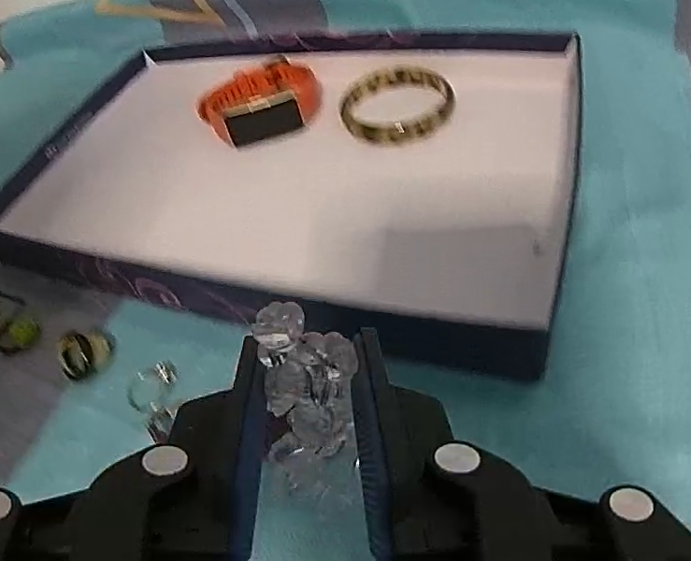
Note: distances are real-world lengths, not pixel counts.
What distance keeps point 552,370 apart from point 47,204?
0.950ft

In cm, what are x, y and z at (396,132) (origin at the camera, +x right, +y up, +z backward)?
(2.6, 7.2, -27.6)

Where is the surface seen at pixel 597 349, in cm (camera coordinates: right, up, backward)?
(8.8, -2.6, -18.6)

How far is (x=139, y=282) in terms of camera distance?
0.232m

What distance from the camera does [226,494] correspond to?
7.8 cm

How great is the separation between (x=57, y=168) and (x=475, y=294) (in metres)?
0.263

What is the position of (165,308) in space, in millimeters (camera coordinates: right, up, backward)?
(-78, -13, -241)

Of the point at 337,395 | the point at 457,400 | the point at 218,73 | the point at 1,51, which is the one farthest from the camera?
the point at 1,51

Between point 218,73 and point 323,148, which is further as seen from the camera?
point 218,73

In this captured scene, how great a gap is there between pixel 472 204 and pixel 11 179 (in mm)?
258

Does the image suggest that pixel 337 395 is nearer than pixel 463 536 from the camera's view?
No

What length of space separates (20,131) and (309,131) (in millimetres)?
275

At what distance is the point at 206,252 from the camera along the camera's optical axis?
0.851 feet

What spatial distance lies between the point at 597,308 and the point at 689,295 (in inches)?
1.49

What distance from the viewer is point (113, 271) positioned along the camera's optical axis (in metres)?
0.233

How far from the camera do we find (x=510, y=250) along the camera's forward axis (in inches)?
8.78

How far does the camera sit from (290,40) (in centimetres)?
32.8

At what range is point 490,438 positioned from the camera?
6.94 inches

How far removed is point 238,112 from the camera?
11.46 inches

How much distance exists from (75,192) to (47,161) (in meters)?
0.028

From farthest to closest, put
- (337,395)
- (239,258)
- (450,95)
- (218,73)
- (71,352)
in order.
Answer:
(218,73)
(450,95)
(239,258)
(71,352)
(337,395)

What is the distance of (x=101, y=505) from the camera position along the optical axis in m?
0.069

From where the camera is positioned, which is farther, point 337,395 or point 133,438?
point 133,438
